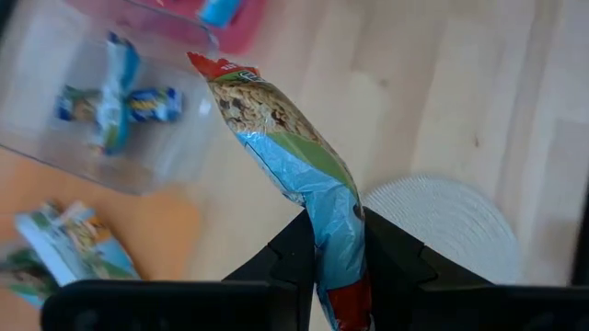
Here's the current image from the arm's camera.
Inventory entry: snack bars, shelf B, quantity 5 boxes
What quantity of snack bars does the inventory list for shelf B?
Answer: The inventory lists 5 boxes of snack bars for shelf B.
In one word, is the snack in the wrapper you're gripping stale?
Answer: Unknown
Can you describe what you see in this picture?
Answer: My black gripper is holding a wrapped snack bar above a light wooden table, with a clear container of other wrapped snacks, more packets on an orange surface and a round white mat around it.
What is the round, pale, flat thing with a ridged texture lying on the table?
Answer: A round placemat
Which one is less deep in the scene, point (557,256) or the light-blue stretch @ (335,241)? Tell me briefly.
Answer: Depth-wise, of point (557,256) and the light-blue stretch @ (335,241), the nearer is the light-blue stretch @ (335,241).
